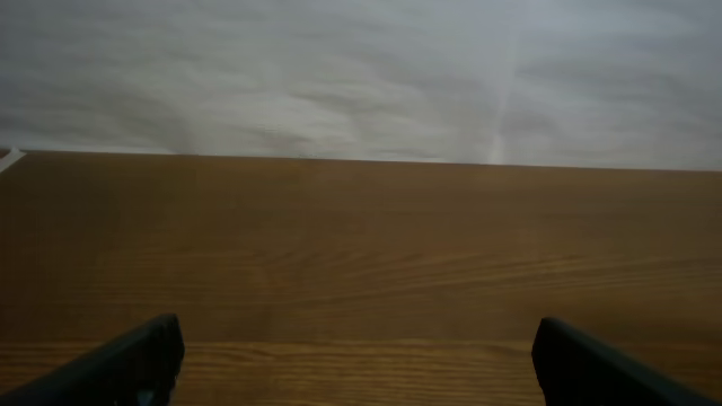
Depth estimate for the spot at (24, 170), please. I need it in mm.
574 mm

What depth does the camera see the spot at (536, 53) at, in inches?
22.6 in

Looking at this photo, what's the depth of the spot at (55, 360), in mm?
288 mm

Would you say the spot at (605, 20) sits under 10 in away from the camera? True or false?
false

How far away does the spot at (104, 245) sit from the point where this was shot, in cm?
41.6 cm

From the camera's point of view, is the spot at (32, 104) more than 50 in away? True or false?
false

